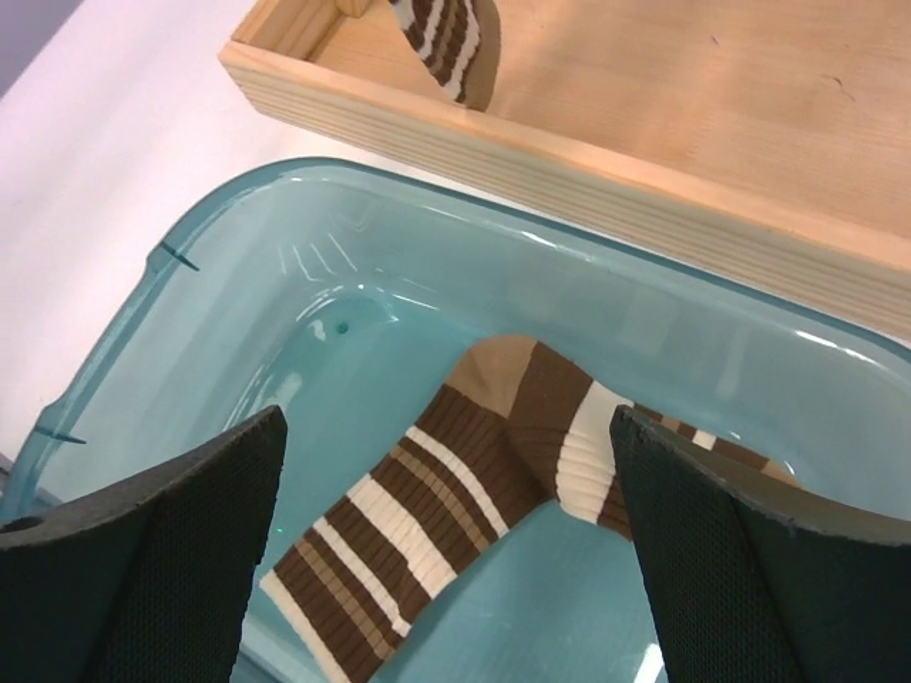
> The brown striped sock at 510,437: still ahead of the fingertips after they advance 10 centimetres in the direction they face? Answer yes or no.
no
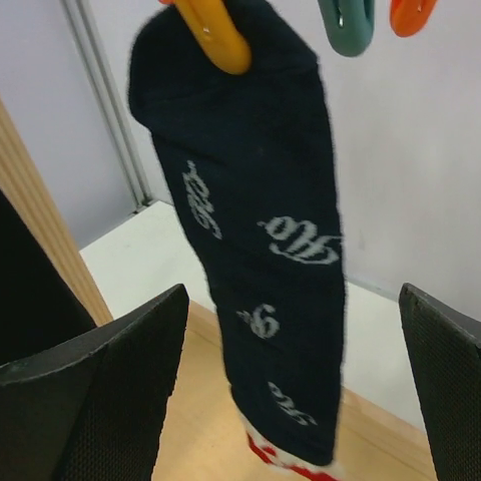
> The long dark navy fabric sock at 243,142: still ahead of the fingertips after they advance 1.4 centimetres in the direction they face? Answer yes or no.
yes
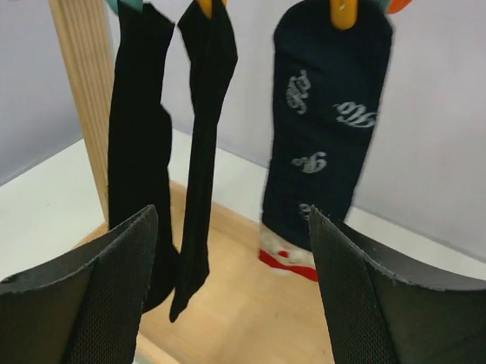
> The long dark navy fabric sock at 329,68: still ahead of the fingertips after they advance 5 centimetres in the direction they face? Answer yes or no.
yes
